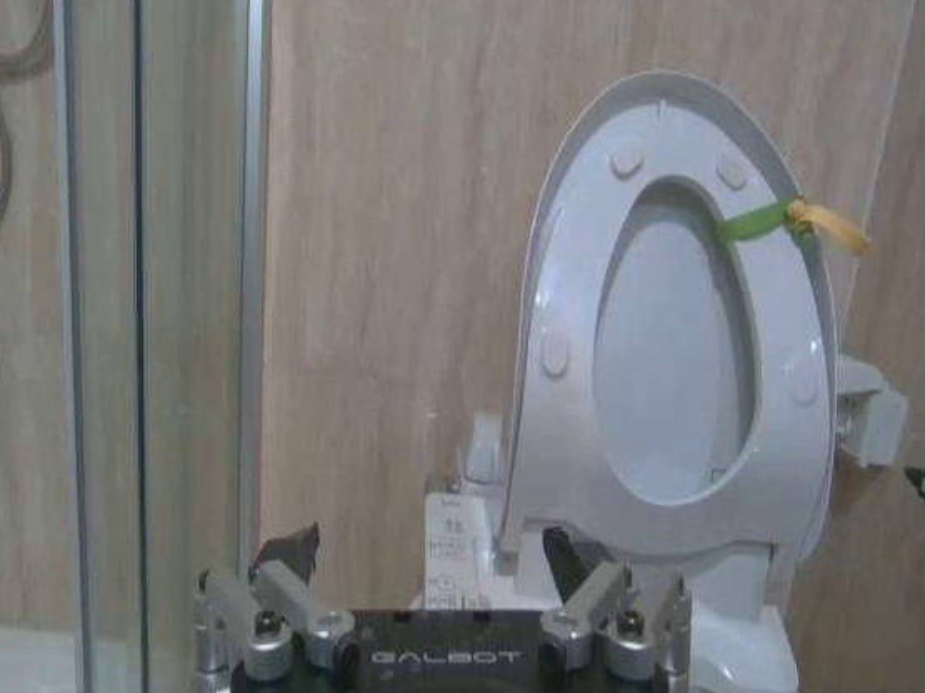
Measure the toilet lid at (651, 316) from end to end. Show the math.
Real span ≈ 37.6 cm
Edges: (521, 305), (832, 333)
Span in the image = √((832 - 521)² + (333 - 305)²) = 312 px
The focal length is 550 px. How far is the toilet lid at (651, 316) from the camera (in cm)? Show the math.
Depth = focal length × real span / span in the image = 550 × 37.6 / 312 = 66.3 cm
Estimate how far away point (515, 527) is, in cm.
69.0
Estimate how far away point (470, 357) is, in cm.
101.3
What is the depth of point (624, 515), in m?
0.672
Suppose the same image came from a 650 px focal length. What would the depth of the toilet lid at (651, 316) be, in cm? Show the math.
Depth = focal length × real span / span in the image = 650 × 37.6 / 312 = 78.3 cm
